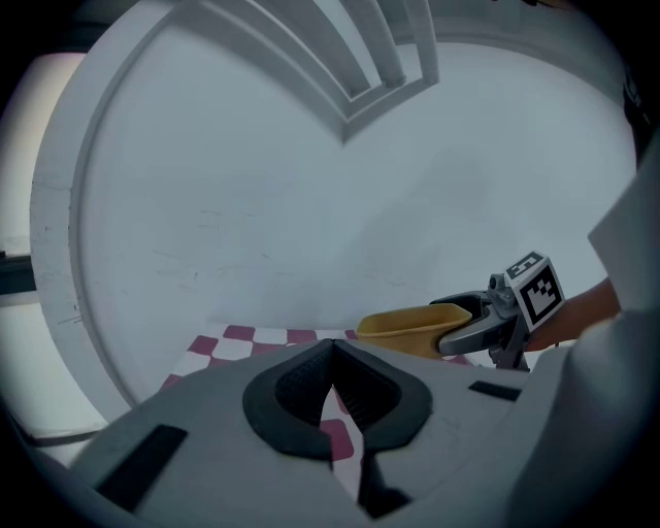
farther object (the spot at x=440, y=338 | the spot at x=296, y=365): The spot at x=440, y=338.
distance between the spot at x=259, y=155 and the spot at x=341, y=333: 62.9 centimeters.
the spot at x=356, y=189 to the spot at x=296, y=365 dist: 81.7 centimeters.
